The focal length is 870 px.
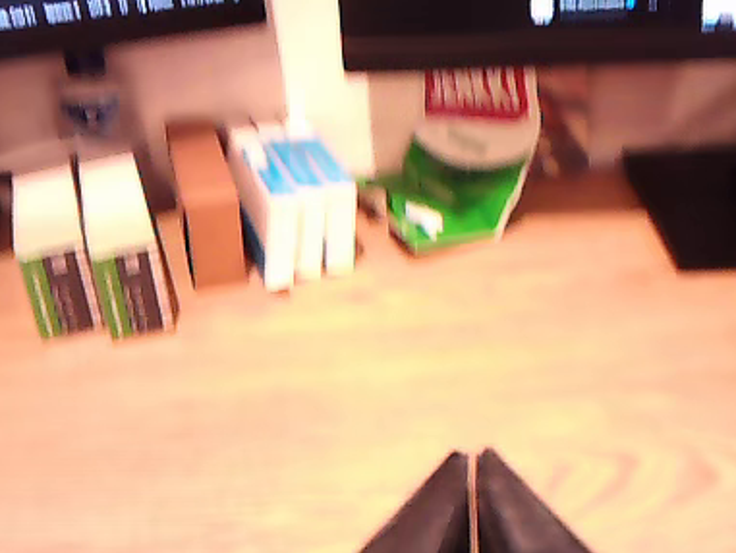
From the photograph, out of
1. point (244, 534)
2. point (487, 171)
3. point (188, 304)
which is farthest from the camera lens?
point (487, 171)

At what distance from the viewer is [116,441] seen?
39.0cm

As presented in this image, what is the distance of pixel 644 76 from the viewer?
1.994 ft

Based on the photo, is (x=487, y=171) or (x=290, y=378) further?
(x=487, y=171)

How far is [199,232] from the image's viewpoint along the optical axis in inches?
19.35

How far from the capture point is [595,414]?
0.378 meters

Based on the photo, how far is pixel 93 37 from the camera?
19.70 inches

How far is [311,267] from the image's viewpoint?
51.1 centimetres

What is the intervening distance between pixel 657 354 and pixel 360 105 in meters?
0.285

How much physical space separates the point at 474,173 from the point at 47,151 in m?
0.278

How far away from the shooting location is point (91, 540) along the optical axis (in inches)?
13.32

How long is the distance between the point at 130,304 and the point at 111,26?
0.160 metres

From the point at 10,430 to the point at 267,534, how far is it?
0.143 metres

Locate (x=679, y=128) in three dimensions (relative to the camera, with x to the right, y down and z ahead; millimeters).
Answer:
(228, -109, 628)

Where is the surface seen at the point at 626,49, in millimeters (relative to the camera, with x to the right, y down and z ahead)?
(140, -124, 466)

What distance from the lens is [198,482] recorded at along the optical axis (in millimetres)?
362

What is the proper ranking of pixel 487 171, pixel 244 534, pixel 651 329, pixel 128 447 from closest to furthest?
1. pixel 244 534
2. pixel 128 447
3. pixel 651 329
4. pixel 487 171

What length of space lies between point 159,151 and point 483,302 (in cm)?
27.4

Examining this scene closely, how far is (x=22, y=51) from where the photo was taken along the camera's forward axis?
1.605 feet

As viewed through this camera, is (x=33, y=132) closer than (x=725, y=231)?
No

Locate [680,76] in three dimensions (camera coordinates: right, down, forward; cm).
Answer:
(22.2, -14.3, 60.8)

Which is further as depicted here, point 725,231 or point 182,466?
point 725,231

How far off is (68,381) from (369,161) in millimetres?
271
